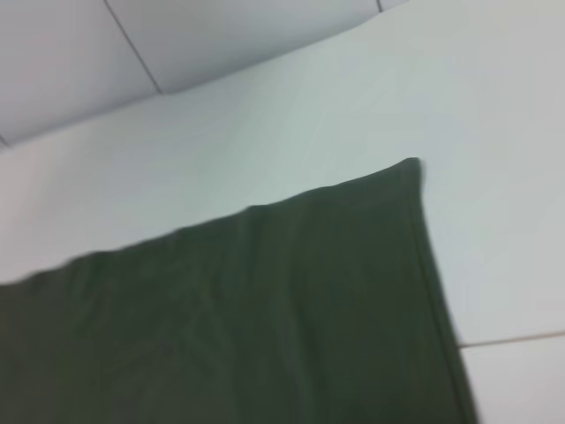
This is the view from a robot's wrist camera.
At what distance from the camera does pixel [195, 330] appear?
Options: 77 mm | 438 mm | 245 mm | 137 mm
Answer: 438 mm
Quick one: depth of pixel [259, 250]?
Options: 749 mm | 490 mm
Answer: 490 mm
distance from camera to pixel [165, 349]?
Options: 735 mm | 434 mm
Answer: 434 mm
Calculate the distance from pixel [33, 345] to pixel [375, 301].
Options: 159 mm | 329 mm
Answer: 329 mm
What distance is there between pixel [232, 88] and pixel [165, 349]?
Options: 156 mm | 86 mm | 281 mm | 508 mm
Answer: 508 mm
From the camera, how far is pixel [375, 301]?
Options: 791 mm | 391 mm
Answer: 391 mm
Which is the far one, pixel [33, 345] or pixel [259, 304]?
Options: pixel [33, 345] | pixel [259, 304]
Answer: pixel [33, 345]
